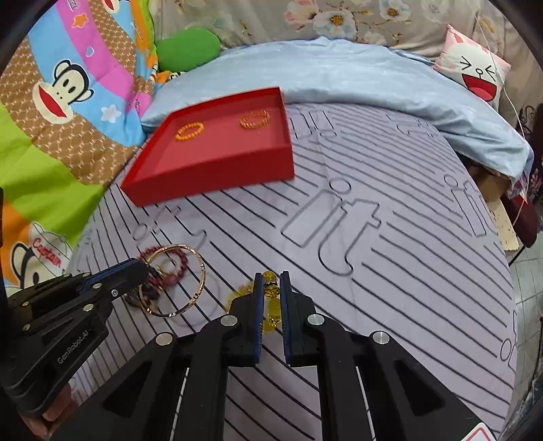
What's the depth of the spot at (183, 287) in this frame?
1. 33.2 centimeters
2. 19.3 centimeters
2. 19.3 centimeters

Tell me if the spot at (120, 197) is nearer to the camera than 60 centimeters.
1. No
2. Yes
2. Yes

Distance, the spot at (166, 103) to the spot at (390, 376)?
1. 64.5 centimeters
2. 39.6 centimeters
1. 64.5 centimeters

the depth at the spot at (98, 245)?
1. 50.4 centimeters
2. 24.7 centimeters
2. 24.7 centimeters

